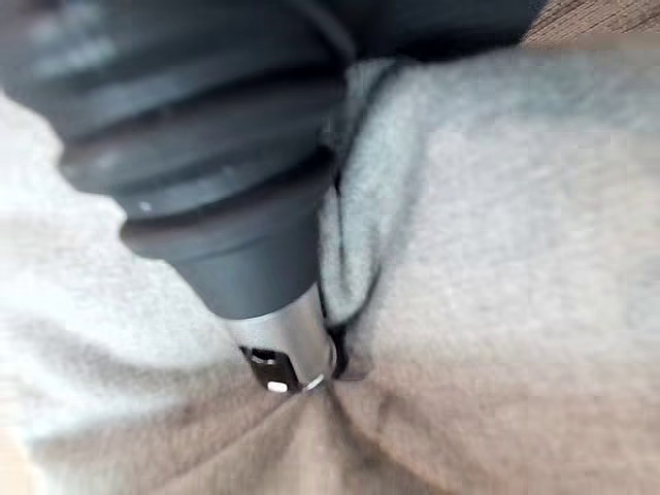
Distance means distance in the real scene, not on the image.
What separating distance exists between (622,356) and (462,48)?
0.249ft

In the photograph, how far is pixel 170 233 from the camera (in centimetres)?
6.2

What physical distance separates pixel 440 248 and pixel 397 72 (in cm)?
3.9

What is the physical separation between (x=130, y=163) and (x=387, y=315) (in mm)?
62

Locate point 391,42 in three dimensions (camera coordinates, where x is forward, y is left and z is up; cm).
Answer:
(6.7, -1.5, 4.7)

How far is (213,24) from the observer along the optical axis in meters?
0.043

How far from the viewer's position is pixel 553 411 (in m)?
0.070

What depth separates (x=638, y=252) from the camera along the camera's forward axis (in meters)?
0.064

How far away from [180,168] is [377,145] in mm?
41

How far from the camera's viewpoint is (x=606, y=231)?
0.067m

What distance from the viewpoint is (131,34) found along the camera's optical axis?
0.115ft

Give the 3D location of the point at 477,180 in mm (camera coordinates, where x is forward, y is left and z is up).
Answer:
(74, -38, 19)

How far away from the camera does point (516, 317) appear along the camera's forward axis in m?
0.072

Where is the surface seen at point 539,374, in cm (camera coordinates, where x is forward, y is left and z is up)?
(7.3, -5.1, -2.7)

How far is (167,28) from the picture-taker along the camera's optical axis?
0.119 ft

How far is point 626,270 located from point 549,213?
0.019 m

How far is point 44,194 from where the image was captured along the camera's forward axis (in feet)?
0.249
